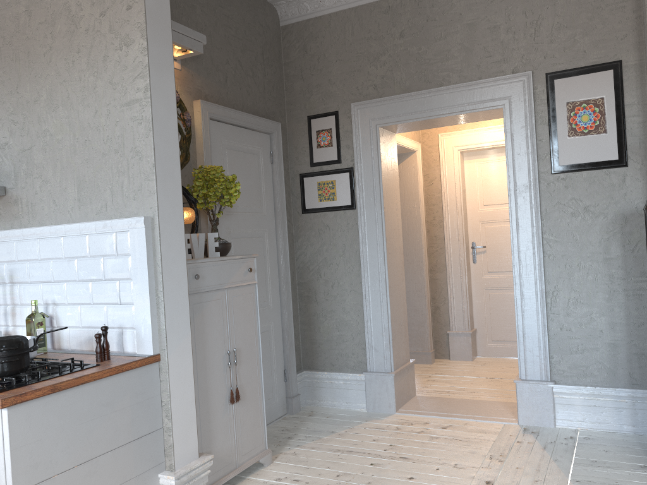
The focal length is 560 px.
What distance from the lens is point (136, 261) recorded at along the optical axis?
8.81ft

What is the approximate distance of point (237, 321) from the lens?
324 cm

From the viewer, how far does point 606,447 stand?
337cm

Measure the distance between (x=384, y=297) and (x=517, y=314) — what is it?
993mm

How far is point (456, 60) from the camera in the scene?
4003mm

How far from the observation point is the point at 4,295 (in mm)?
3128

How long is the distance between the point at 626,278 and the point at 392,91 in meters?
2.09

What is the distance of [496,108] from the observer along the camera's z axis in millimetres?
3905

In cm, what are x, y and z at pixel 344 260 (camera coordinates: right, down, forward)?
(-2, 14, 445)

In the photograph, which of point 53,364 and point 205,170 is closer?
point 53,364

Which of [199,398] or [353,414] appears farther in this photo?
[353,414]

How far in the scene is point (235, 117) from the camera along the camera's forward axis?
393 centimetres

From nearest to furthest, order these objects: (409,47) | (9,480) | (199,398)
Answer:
(9,480)
(199,398)
(409,47)

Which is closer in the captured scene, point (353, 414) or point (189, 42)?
point (189, 42)

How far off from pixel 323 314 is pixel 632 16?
3.01 metres

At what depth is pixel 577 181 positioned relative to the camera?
368 cm

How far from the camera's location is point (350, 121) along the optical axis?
4.38m

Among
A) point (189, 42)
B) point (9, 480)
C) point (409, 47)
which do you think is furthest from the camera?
point (409, 47)

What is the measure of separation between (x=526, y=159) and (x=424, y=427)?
6.49 feet

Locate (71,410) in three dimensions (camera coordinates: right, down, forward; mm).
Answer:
(-1114, 677, 2260)

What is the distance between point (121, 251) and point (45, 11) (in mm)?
1385

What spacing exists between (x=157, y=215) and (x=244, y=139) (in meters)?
1.53

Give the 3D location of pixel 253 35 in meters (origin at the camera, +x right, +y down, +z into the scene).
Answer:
(-0.72, -1.58, 4.27)
